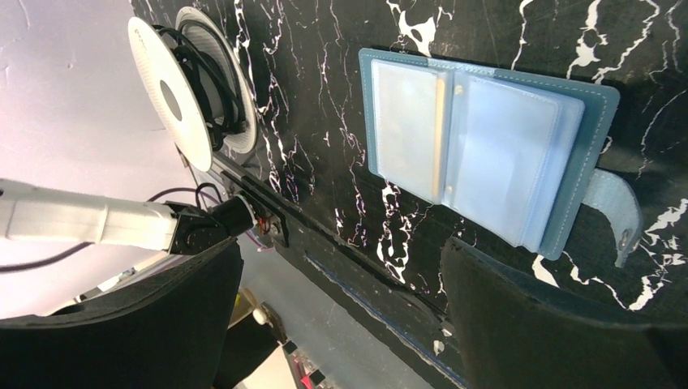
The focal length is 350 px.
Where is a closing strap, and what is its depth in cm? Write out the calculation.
Pixel: (612, 211)
Endpoints: (594, 170), (634, 246)
Span in pixels = √((634 - 594)² + (246 - 170)²) = 86 px
Real span ≈ 4.0 cm
Distance = focal length × real span / span in pixels = 350 × 4.0 / 86 = 16.3 cm
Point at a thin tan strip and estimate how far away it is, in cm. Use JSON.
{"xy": [439, 134], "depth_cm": 22.6}
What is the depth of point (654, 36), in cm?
13.7
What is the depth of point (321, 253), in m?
0.492
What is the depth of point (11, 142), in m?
0.589
